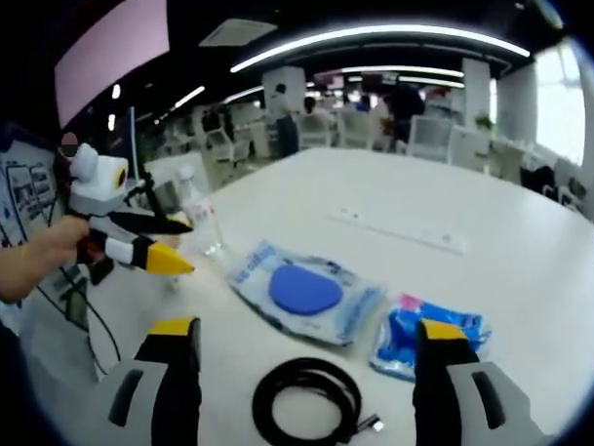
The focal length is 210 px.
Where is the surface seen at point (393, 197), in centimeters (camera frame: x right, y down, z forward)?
(24.5, -6.6, 48.4)

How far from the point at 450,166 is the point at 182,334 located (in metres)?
0.947

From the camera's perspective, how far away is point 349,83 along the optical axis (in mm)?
2763

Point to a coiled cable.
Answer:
(308, 403)

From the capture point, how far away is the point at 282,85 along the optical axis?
9.629ft

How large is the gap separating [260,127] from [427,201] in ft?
13.667

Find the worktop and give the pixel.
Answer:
[529, 238]

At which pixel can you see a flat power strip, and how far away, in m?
(401, 231), 0.363 m

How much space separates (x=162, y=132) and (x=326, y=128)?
4.336m

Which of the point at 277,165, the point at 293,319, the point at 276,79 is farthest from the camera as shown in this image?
the point at 276,79

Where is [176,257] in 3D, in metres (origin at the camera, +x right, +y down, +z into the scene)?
(-0.114, 0.031, 0.170)

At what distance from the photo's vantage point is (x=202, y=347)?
0.216 m

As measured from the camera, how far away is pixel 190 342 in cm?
7.5

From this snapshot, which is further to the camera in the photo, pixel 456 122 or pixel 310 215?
pixel 456 122

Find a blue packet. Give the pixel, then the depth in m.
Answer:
(403, 330), 0.176 m

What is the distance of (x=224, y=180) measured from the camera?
325.3 centimetres

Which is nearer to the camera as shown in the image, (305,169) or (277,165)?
(305,169)

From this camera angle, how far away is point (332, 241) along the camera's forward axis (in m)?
0.372

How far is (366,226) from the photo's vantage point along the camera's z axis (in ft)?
1.297

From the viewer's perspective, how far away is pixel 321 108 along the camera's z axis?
277.1 centimetres

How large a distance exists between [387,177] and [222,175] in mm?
3314
